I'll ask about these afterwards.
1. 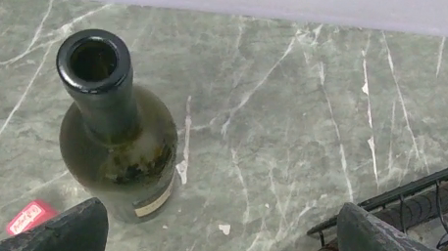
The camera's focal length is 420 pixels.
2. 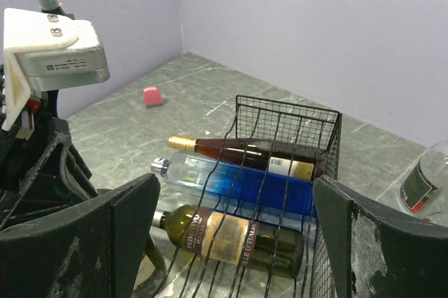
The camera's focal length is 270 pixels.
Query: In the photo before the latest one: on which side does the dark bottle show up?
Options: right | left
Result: left
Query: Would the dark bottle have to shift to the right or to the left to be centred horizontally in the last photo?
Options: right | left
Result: left
